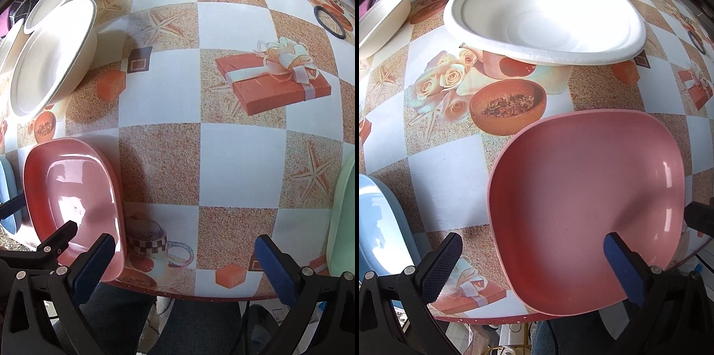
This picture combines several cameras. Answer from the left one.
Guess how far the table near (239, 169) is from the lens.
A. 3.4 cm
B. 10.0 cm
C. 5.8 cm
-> B
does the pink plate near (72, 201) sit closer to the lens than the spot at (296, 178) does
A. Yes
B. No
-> B
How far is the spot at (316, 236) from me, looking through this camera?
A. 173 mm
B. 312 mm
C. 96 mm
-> C
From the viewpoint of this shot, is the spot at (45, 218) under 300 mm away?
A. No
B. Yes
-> B
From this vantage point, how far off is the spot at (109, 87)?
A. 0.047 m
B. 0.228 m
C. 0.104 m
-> C
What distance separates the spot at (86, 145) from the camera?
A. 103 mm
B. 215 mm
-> A
